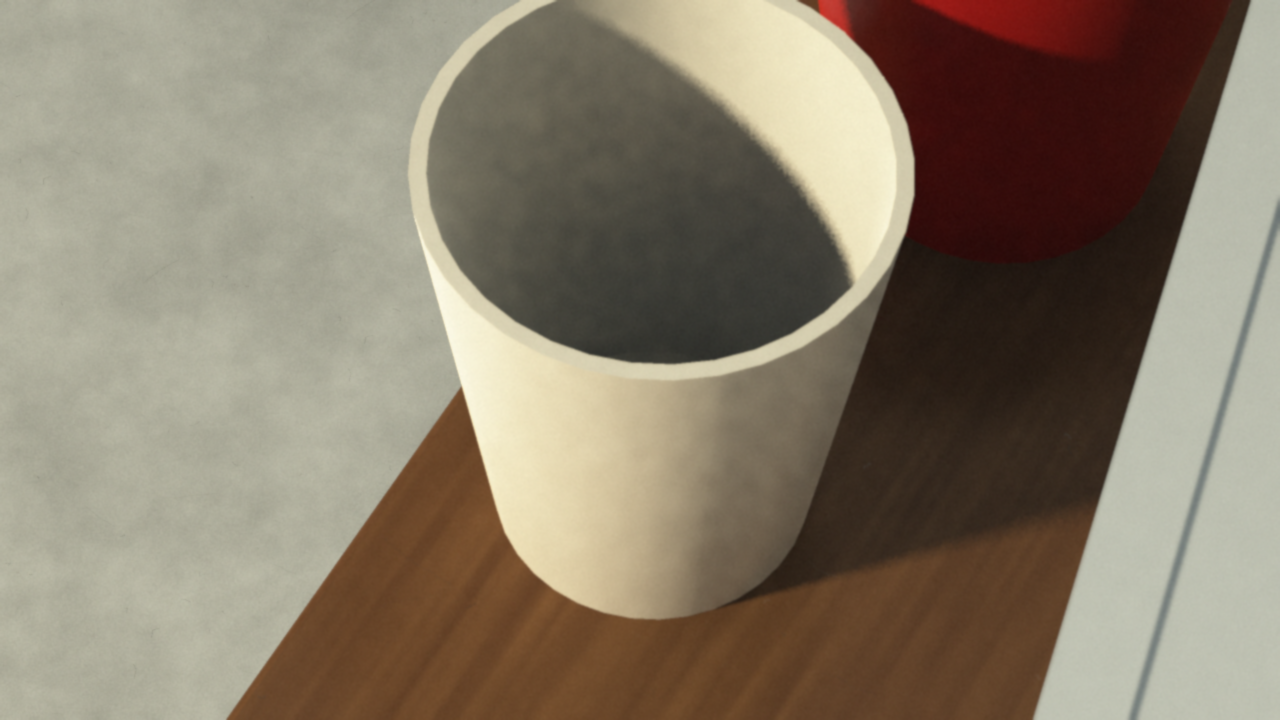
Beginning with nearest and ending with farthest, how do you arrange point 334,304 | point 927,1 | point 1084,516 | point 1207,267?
point 1207,267 → point 927,1 → point 1084,516 → point 334,304

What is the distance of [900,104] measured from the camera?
0.759 m

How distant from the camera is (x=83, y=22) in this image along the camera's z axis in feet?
6.171

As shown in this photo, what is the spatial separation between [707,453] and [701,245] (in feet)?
0.248

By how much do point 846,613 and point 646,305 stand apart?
0.069 m

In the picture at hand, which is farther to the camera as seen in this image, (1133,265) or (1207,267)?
(1133,265)

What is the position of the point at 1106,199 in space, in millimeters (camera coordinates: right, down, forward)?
(89, -30, 787)

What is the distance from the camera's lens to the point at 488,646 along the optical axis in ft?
2.472

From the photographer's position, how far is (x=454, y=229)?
71.3cm

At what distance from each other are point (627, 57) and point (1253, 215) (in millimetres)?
248

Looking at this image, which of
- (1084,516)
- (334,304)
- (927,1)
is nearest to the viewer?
(927,1)

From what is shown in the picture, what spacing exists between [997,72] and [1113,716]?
0.295 meters

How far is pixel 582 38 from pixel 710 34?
2.2 cm

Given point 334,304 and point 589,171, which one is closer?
point 589,171

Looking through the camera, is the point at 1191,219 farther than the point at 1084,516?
No

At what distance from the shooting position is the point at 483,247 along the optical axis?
0.731m

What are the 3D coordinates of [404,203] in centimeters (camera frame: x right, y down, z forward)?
(-10.4, -6.9, 182.9)

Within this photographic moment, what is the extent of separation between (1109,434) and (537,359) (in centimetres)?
15.2

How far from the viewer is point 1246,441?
1.551ft

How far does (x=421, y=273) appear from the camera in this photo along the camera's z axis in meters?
1.809

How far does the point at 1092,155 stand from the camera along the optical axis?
0.765m

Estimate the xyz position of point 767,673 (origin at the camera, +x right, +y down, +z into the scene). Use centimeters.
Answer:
(2.3, 5.7, 75.1)

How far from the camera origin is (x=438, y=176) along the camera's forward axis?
0.699 m
